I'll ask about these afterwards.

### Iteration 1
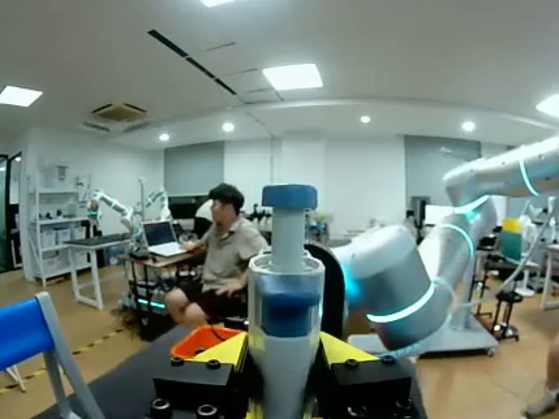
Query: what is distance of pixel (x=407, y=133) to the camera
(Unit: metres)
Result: 4.71m

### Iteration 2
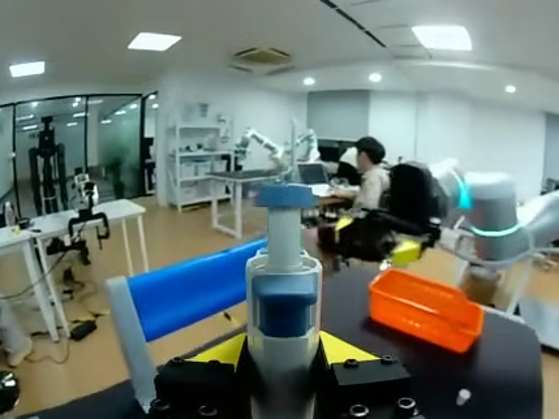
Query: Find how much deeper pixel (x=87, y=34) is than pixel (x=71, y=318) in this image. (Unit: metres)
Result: 0.70m
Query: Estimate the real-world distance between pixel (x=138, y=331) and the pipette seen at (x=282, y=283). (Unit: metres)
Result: 0.22m
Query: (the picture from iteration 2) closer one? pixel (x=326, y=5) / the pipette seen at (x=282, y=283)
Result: the pipette seen at (x=282, y=283)
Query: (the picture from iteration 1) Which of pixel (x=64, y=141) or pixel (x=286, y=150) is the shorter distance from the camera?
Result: pixel (x=64, y=141)

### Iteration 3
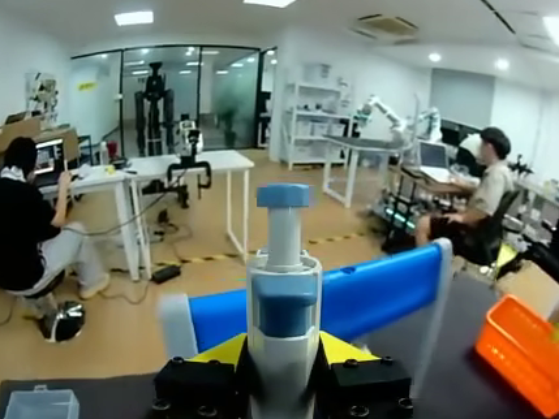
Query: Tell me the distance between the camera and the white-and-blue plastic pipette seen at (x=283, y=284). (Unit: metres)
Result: 0.08m
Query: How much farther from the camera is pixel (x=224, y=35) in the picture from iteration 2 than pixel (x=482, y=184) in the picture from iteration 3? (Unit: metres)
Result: 1.60m
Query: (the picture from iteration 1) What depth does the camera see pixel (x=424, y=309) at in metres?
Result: 0.29m
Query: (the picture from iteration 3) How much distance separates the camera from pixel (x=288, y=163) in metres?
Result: 4.60m
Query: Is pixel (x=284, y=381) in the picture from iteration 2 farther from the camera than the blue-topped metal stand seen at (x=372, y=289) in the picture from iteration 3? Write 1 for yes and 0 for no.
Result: 0
